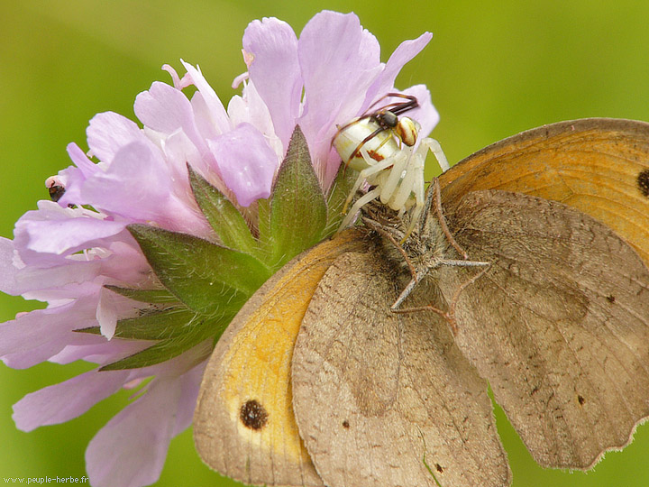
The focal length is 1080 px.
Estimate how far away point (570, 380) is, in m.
0.08
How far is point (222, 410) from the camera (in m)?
0.07
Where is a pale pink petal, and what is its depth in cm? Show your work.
Position in the image: (333, 81)
Endpoints: (324, 186), (344, 14)
Span in pixels = √((344 − 324)² + (186 − 14)²) = 173 px
Physical span ≈ 1.3 cm
Distance from the camera = focal length × physical span / span in pixels = 1080 × 1.3 / 173 = 8.1 cm
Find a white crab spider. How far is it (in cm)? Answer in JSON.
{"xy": [388, 164], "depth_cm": 7.8}
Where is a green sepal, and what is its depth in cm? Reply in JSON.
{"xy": [296, 203], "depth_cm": 7.8}
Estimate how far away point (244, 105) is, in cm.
8.5
